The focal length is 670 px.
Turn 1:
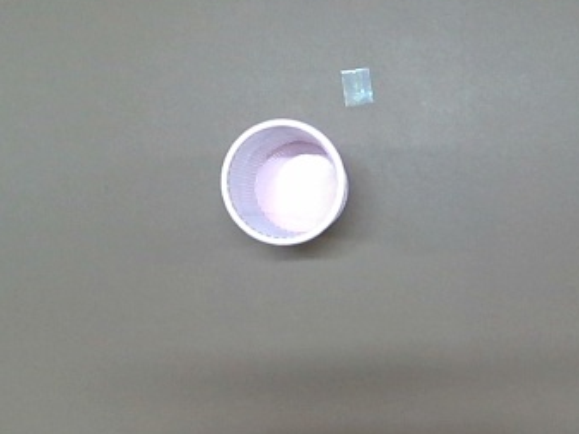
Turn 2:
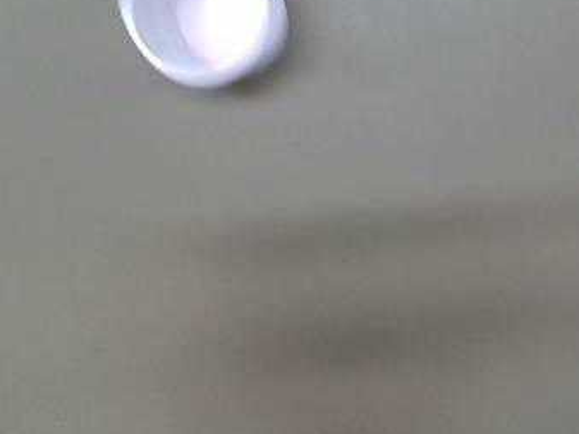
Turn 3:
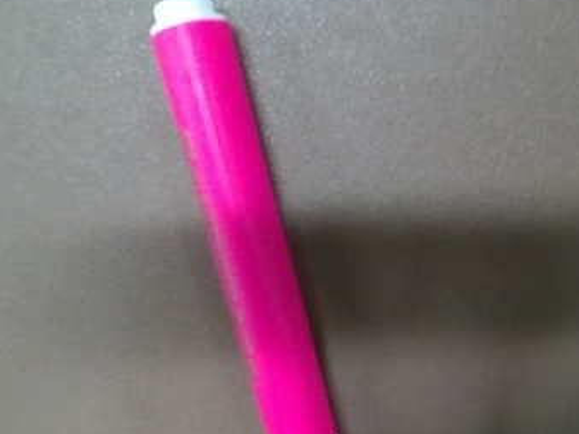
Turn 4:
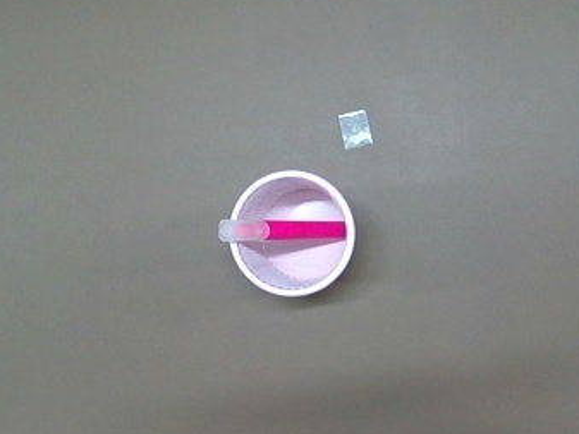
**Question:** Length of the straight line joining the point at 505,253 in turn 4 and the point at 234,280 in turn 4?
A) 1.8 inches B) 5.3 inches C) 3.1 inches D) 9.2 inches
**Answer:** D

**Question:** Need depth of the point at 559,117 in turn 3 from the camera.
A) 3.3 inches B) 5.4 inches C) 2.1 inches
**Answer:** B

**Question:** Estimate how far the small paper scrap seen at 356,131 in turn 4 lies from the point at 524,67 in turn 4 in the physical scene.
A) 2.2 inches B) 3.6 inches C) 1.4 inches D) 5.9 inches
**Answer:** D

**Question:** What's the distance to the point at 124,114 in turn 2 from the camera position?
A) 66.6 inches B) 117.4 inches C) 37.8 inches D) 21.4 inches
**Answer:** D

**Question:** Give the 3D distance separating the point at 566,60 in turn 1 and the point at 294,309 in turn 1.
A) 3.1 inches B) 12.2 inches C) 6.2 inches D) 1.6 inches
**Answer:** B

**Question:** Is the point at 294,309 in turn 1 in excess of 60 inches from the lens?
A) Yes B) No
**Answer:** B

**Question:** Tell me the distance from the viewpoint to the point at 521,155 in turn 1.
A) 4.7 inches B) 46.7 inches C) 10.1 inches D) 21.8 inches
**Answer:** D

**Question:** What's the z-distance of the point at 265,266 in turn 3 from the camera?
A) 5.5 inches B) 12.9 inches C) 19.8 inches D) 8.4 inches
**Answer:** A

